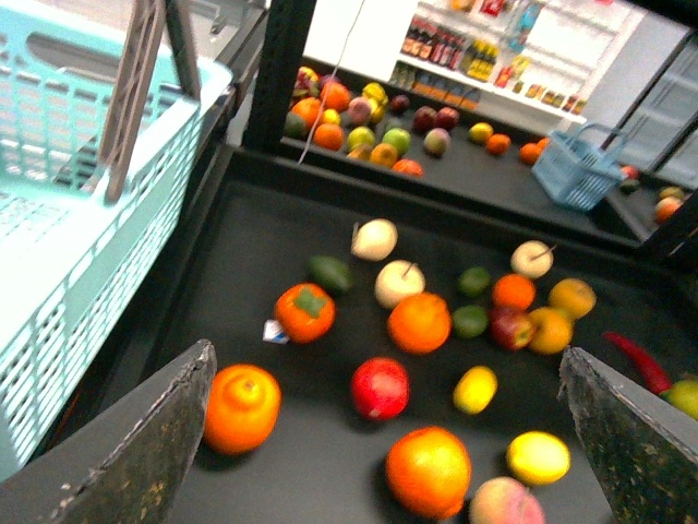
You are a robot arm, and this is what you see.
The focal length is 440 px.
how wide the red fruit at 378,381 is?
[a] 0.075 m
[b] 0.050 m
[c] 0.112 m
a

Where along the depth axis is the red fruit at 378,381, counting from the camera?
[a] 0.272 m
[b] 0.565 m
b

